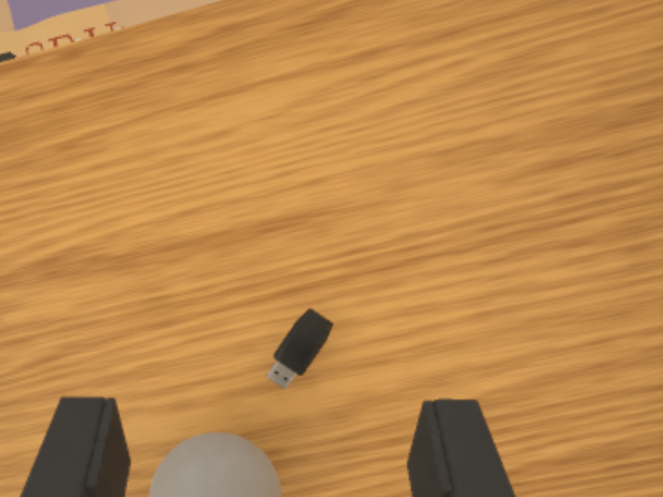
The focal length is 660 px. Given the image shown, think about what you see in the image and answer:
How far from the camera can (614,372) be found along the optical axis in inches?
8.76

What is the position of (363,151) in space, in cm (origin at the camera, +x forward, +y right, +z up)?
(22.1, 1.0, 3.1)

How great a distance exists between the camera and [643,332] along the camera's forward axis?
0.222 metres

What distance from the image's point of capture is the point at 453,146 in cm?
22.1

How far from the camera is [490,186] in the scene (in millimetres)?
221

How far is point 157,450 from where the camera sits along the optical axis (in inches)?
8.81

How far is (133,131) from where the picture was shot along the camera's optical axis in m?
0.221

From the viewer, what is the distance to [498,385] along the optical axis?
223mm

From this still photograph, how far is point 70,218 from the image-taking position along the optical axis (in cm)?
22.2

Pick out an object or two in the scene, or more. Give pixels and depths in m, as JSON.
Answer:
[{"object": "plug", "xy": [299, 346], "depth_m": 0.218}]

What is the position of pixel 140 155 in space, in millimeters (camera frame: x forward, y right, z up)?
(222, -65, 31)
